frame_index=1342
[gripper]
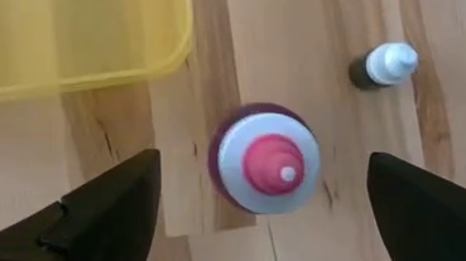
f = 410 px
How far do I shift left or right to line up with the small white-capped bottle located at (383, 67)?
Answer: 5 cm right, roughly.
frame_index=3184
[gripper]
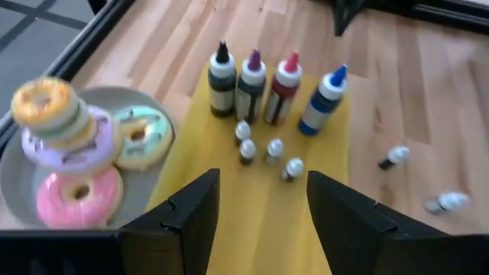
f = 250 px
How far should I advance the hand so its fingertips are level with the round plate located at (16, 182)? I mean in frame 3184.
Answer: 14 cm forward.
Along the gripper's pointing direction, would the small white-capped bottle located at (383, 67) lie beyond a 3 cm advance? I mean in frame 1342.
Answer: yes
